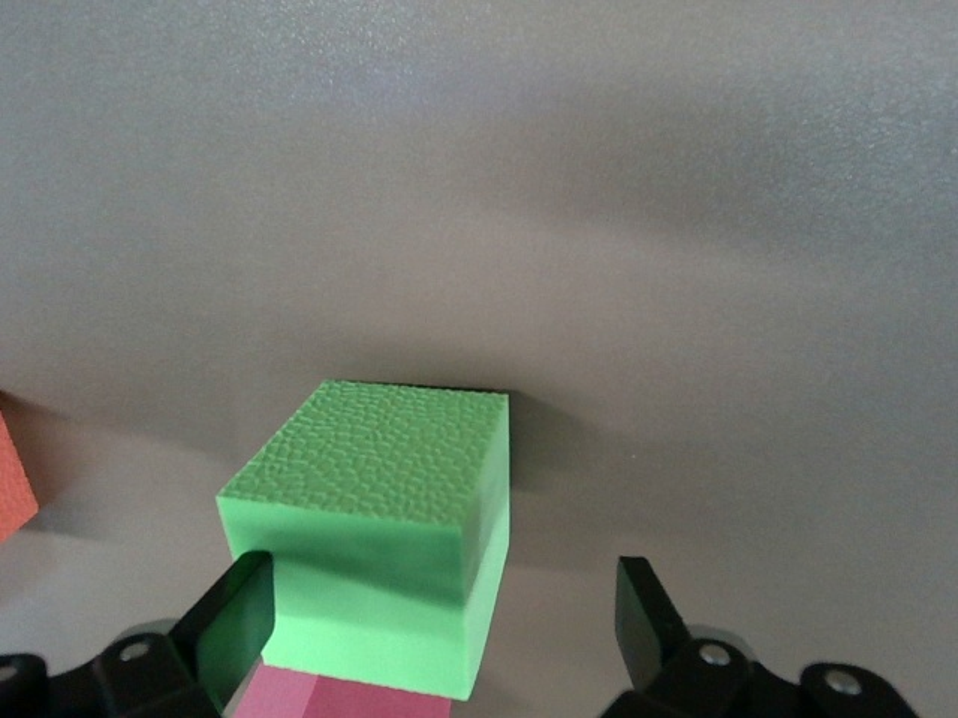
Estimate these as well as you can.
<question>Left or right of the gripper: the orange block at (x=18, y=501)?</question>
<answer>Left, that's it.</answer>
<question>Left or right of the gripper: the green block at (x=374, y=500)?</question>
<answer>Left, that's it.</answer>
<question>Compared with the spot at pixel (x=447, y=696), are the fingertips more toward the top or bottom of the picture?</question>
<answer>The fingertips are nearer the top of the picture than the spot at pixel (x=447, y=696).</answer>
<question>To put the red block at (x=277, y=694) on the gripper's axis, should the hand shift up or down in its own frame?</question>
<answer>Move down.</answer>
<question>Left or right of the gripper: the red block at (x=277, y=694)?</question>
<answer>Left, that's it.</answer>
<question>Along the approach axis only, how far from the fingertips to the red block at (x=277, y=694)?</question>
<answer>4.3 cm along the approach axis.</answer>
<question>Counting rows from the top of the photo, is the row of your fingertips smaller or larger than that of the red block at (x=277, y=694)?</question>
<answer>The row number is smaller for the fingertips.</answer>
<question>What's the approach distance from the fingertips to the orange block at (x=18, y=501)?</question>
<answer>5.8 cm more.</answer>
